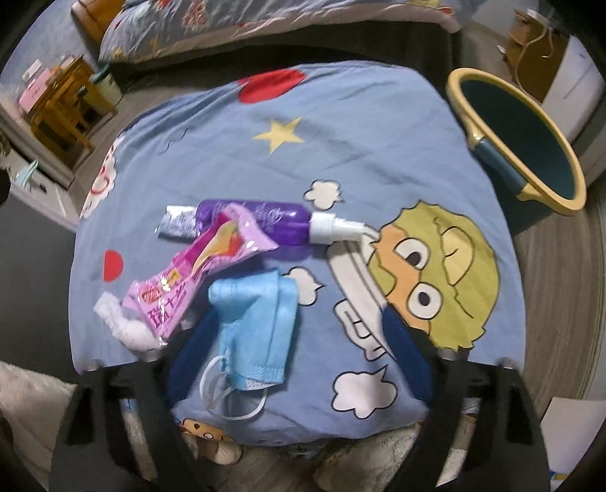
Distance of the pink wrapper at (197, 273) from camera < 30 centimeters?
yes
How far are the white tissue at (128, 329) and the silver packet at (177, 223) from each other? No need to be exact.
about 10 centimeters
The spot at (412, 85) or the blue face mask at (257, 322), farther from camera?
the spot at (412, 85)
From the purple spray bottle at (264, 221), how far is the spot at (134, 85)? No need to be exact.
about 166 centimeters
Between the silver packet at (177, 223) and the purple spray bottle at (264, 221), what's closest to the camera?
the purple spray bottle
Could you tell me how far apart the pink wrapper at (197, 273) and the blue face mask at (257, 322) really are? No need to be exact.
about 5 centimeters
